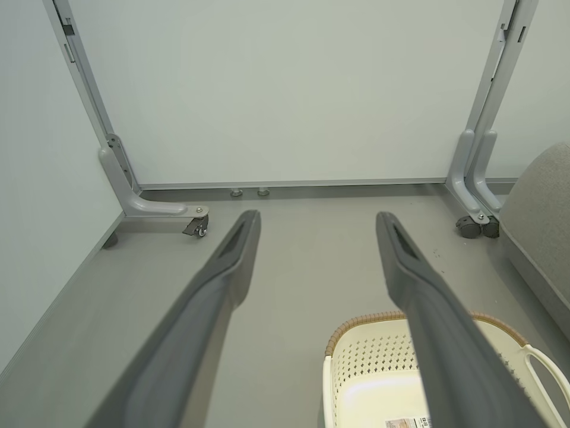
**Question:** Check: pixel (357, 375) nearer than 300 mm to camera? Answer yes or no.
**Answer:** no

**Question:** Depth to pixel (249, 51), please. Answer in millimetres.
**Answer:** 659 mm

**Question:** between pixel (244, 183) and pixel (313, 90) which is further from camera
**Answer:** pixel (244, 183)

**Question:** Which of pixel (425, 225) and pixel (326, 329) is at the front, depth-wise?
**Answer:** pixel (326, 329)

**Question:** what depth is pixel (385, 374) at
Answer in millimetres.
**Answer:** 485 mm

